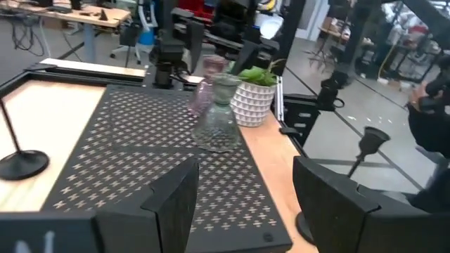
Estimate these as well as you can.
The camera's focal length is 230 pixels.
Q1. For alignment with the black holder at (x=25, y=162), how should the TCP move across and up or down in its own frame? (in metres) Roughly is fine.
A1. Move 0.35 metres to the left and 0.13 metres down.

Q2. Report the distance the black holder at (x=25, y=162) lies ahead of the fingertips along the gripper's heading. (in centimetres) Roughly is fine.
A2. 24 centimetres more.

